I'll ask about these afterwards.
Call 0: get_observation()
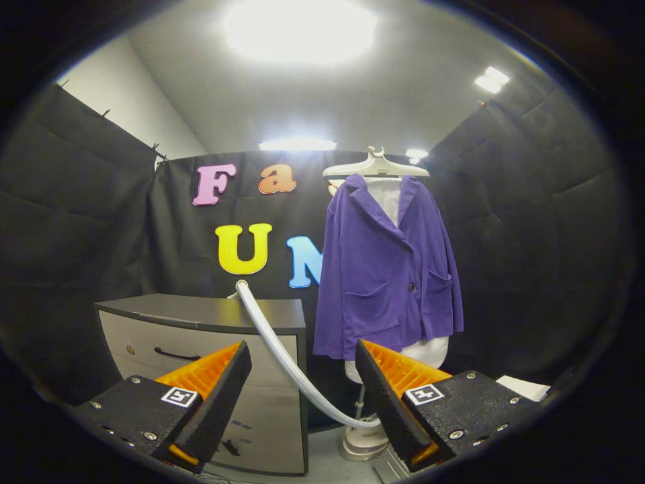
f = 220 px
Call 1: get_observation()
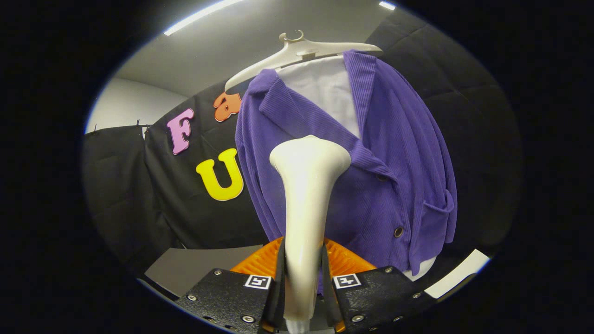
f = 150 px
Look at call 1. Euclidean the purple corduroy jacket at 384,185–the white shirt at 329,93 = 194 mm
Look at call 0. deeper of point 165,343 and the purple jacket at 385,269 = The purple jacket at 385,269
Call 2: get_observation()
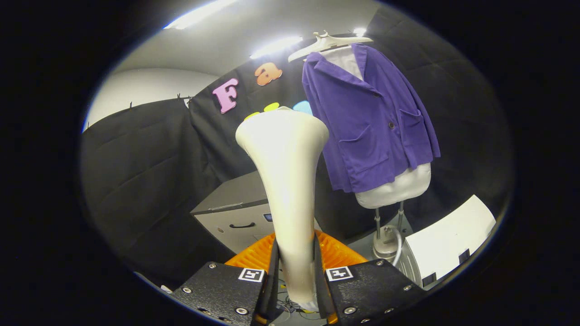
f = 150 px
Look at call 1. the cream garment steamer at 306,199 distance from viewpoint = 123 mm
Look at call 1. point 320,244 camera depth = 116 mm
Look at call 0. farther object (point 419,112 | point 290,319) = Point 419,112
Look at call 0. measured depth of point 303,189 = 1248 mm
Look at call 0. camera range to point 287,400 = 326 mm
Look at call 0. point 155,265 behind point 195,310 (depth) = 511 mm
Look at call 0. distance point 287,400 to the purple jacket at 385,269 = 443 mm
